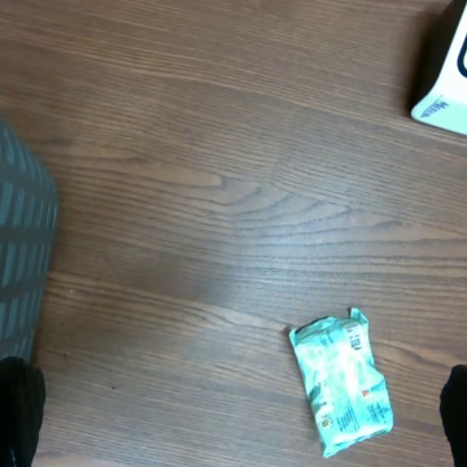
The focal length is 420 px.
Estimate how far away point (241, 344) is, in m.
0.405
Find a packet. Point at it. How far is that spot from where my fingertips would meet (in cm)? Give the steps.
Where the fingertips would meet: pixel (234, 383), depth ≈ 9.5 cm
Packet: pixel (344, 382), depth ≈ 38.6 cm
Forward = object depth − fingertip depth = 38.6 − 9.5 = 29.1 cm
Right of the fingertips ≈ 9.8 cm
Down from the fingertips ≈ 10.1 cm
Distance = √(forward² + right² + down²) = √(29.1² + 9.8² + 10.1²) = 32.3 cm
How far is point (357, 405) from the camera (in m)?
0.384
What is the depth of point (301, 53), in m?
0.422
